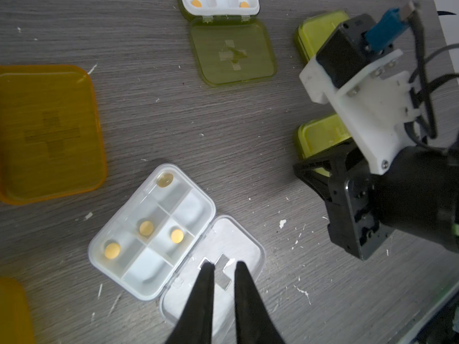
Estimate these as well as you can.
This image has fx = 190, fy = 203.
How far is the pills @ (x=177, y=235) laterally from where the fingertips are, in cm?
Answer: 3.9 centimetres left
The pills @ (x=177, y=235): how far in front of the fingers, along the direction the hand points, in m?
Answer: ~0.068 metres
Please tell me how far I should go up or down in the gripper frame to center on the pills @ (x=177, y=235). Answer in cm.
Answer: 4.5 centimetres down
